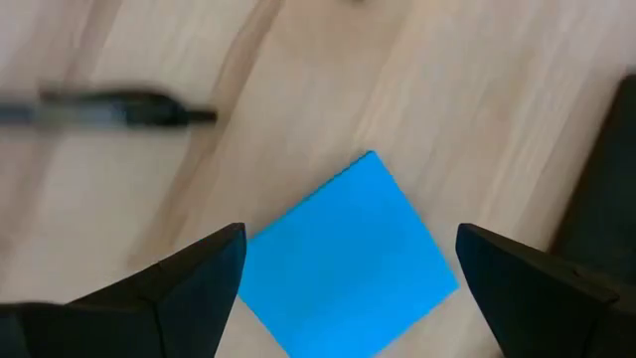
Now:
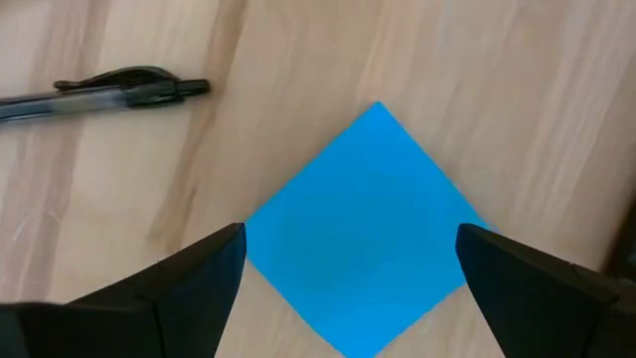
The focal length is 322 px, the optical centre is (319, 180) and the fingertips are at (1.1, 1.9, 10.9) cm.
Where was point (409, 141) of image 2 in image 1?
[395, 188]
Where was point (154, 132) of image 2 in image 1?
[148, 153]
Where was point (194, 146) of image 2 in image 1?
[190, 172]
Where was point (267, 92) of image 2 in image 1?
[272, 127]
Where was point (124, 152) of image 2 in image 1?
[111, 171]
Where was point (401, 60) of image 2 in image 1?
[395, 114]
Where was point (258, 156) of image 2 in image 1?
[255, 188]
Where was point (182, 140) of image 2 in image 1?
[178, 164]
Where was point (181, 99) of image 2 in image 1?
[184, 124]
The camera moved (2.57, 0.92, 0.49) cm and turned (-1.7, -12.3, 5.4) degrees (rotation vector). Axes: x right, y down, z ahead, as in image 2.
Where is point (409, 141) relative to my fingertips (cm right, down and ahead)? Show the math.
Same point in image 1: (395, 188)
Lens distortion: small
With the camera's turn undone = (395, 188) rotated by (1.7, 12.3, -5.4) degrees = (473, 167)
Disparity in x = 473 - 409 = 64 px
Pixels from centre = 473 - 319 = 154 px
Depth = (focal length * move right - pixels from centre * move ahead) / disparity = (322 * 2.57 - 154 * 0.49) / 64 = (827.54 - 75.46) / 64 = 752.08 / 64 = 11.8 cm
Right of the camera = (x - centre x) * depth / focal length = (409 - 319) * 11.8 / 322 = 3.3 cm
Down from the camera = (y - centre y) * depth / focal length = (141 - 180) * 11.8 / 322 = -1.4 cm
Offset = (right, down, depth) - fingertips = (3.3, -1.4, 11.8) - (1.1, 1.9, 10.9) = (2.2, -3.3, 0.9) cm
Between the fingers? no
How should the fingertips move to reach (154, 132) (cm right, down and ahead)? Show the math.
Same point in image 1: (148, 153)
Lens distortion: small
With the camera's turn undone = (148, 153) rotated by (1.7, 12.3, -5.4) degrees = (226, 158)
Disparity in x = 226 - 154 = 72 px
Pixels from centre = 226 - 319 = -93 px
Depth = (focal length * move right - pixels from centre * move ahead) / disparity = (322 * 2.57 - (-93) * 0.49) / 72 = (827.54 - (-45.57)) / 72 = 873.11 / 72 = 12.1 cm
Right of the camera = (x - centre x) * depth / focal length = (154 - 319) * 12.1 / 322 = -6.2 cm
Down from the camera = (y - centre y) * depth / focal length = (132 - 180) * 12.1 / 322 = -1.8 cm
Offset = (right, down, depth) - fingertips = (-6.2, -1.8, 12.1) - (1.1, 1.9, 10.9) = (-7.3, -3.7, 1.2) cm
Between the fingers? no
